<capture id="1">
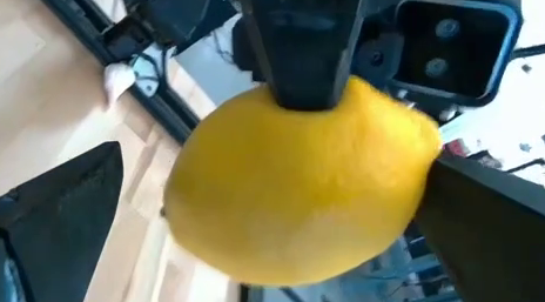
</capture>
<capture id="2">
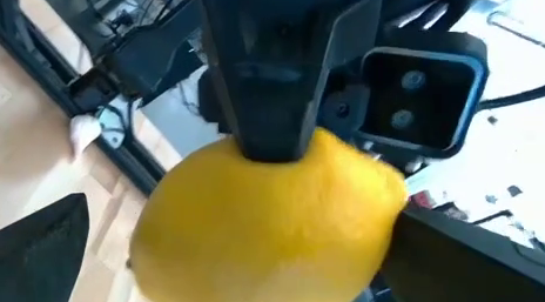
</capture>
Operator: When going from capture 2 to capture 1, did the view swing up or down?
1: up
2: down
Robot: 2: down
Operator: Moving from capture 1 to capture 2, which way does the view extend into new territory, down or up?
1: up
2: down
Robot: 1: up
